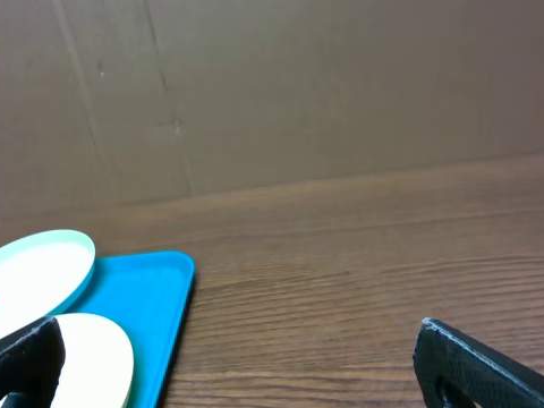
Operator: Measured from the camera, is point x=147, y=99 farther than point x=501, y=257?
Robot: Yes.
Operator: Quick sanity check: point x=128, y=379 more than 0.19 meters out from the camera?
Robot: Yes.
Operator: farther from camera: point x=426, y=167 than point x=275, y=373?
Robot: Yes.
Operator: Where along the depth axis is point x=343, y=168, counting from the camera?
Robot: 0.619 meters.
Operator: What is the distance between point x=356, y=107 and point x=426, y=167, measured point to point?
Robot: 0.153 meters.
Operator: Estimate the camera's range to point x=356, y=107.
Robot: 0.577 meters.
